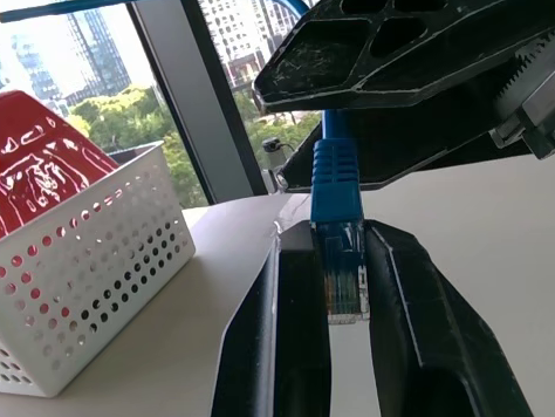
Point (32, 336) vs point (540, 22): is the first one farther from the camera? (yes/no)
Yes
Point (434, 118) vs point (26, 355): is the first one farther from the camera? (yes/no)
No
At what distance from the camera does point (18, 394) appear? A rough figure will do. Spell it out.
Forty-three centimetres
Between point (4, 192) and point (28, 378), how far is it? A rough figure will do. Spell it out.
Sixteen centimetres
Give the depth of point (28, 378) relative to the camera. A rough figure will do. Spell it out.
Thirty-nine centimetres
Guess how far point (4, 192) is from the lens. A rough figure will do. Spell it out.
Forty-one centimetres
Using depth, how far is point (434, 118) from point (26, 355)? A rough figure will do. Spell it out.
Thirty-eight centimetres
